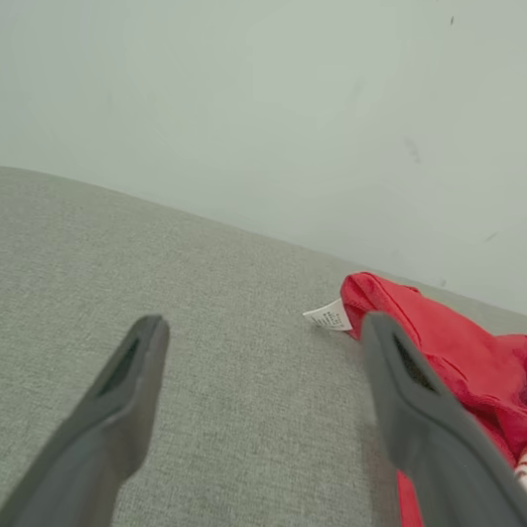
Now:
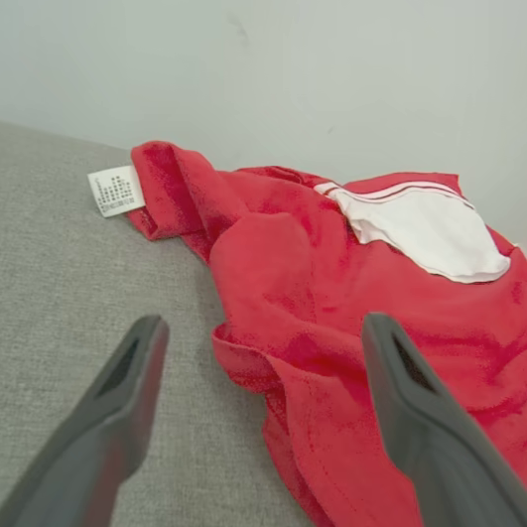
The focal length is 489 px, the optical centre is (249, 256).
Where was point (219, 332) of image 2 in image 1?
hidden
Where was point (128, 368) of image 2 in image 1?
on the gripper
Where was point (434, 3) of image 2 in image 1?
out of view
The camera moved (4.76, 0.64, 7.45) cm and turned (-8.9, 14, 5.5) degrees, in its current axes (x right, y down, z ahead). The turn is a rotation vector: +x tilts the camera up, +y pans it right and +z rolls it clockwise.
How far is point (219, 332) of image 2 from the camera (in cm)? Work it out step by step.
Match in image 1: hidden, so can't triangulate
Estimated depth ≈ 19.6 cm
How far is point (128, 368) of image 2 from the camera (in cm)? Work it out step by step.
Match in image 1: it moves with the camera, so can't triangulate
Estimated depth ≈ 8.7 cm
